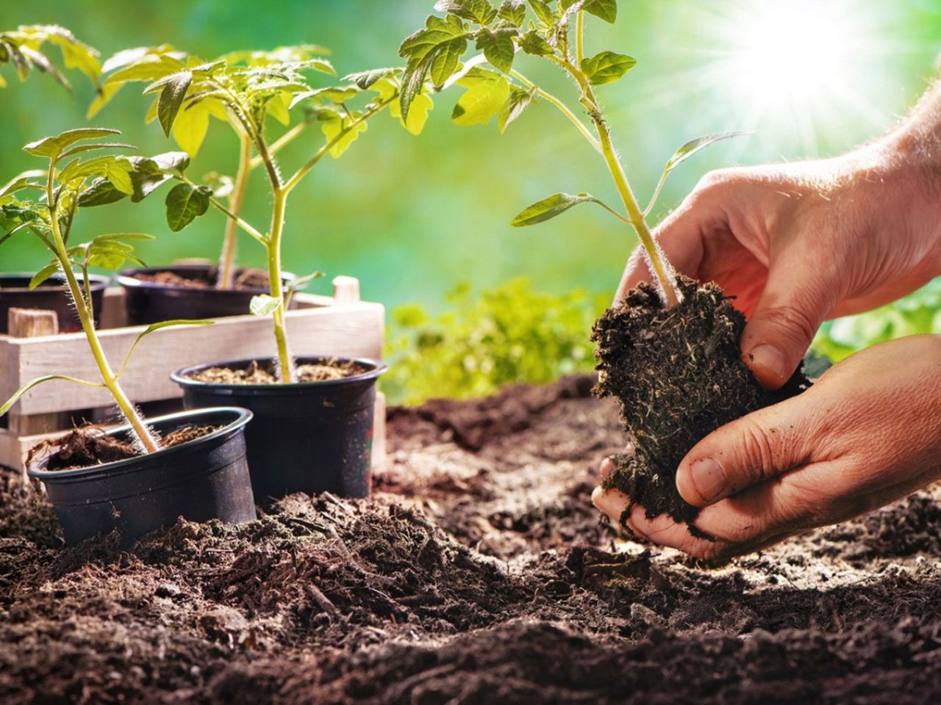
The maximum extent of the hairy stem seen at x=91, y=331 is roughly 13.4 centimetres.
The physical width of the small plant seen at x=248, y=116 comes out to 13.1 centimetres.
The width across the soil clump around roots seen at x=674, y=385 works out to 9.2 centimetres.
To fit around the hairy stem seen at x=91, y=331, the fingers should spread 0.5 centimetres.
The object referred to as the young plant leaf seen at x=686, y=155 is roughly 5.4 centimetres long.
